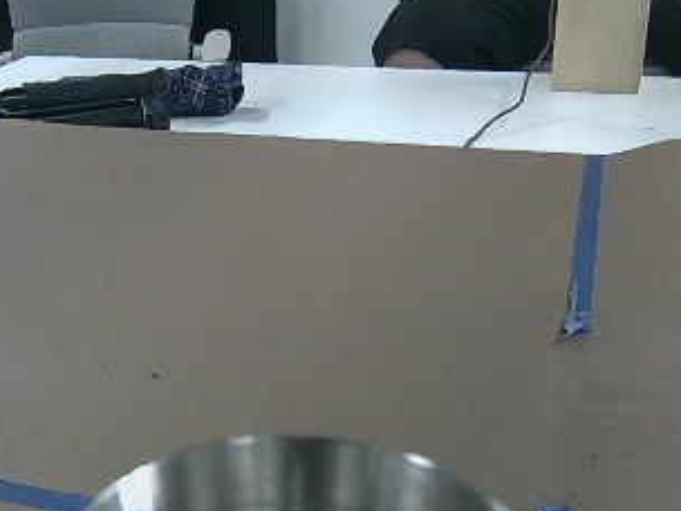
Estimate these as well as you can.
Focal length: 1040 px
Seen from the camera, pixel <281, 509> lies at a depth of 16.8 centimeters.
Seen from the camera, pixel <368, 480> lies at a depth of 16.7 centimeters.
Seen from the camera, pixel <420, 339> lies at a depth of 41.5 centimeters.
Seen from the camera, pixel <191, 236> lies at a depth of 51.9 centimeters.
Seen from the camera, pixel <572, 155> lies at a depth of 63.4 centimeters.
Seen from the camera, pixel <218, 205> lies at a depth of 56.2 centimeters.
